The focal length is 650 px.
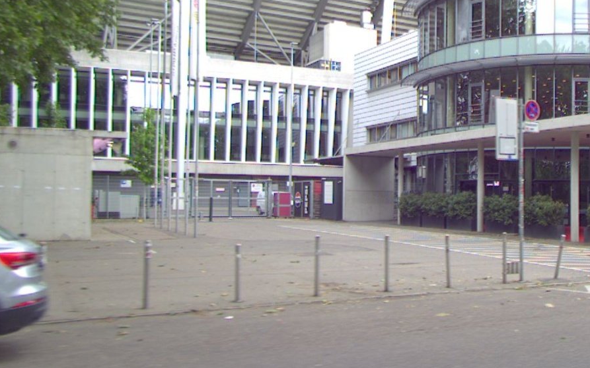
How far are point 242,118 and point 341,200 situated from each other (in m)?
26.7

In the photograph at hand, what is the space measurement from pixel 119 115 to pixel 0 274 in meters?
57.9

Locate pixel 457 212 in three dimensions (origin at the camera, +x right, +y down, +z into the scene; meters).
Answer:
(7.88, 1.33, 30.74)

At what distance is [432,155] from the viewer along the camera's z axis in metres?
38.0

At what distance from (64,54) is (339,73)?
44188 millimetres

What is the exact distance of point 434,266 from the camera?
15.0m

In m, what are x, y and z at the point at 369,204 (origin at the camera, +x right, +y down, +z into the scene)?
(4.80, 1.23, 41.06)

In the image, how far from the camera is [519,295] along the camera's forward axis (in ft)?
34.1

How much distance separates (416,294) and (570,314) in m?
3.28

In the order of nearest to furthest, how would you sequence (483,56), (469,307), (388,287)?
(469,307) → (388,287) → (483,56)

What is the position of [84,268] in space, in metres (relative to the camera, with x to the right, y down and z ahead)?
(-4.29, 1.70, 14.20)

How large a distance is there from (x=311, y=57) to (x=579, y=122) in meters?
55.0

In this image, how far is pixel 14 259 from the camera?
6927mm

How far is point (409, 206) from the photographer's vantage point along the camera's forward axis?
34.8 metres

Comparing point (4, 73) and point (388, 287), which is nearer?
point (388, 287)

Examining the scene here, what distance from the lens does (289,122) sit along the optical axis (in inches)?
2611

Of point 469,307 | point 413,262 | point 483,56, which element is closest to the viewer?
point 469,307

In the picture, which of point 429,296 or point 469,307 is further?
point 429,296

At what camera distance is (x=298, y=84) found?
67436mm

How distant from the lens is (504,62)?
34003mm

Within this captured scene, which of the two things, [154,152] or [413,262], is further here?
[154,152]

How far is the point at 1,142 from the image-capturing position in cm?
2172

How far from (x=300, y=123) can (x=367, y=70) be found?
11.4 meters
